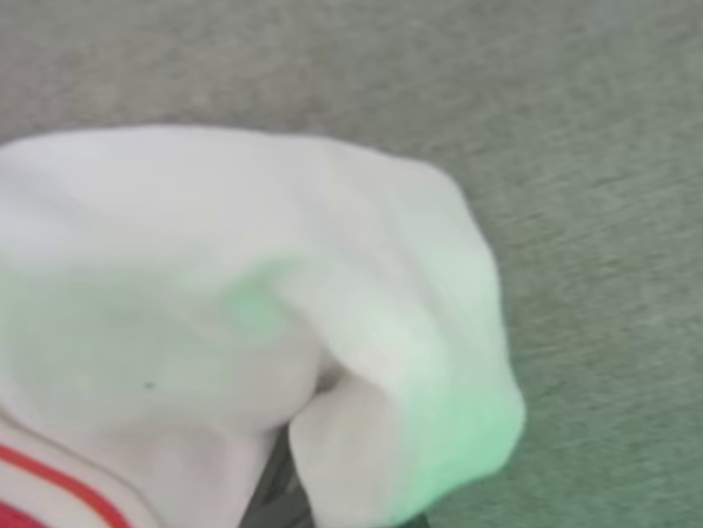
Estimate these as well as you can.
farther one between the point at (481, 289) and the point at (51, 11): The point at (51, 11)
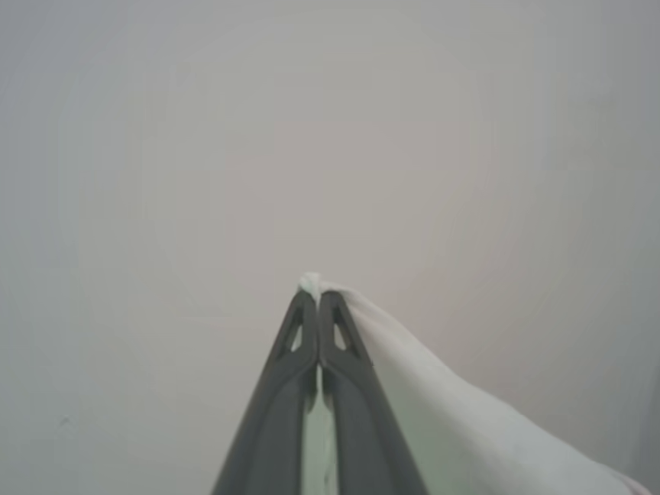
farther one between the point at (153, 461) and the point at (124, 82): The point at (153, 461)
